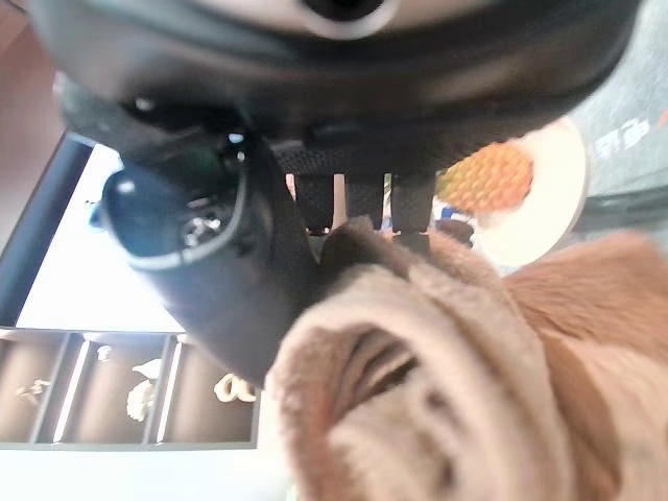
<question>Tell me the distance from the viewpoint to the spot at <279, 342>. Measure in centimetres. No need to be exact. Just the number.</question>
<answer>7</answer>
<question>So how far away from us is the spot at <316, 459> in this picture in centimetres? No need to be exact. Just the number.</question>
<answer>8</answer>
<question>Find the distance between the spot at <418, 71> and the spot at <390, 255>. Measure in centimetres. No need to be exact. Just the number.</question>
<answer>4</answer>
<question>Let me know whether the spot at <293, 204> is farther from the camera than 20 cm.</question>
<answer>No.</answer>
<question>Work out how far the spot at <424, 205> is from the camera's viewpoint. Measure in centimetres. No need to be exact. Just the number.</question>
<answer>10</answer>
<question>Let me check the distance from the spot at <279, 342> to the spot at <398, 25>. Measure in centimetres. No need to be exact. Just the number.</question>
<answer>6</answer>
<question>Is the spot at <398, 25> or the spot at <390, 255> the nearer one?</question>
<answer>spot at <398, 25></answer>
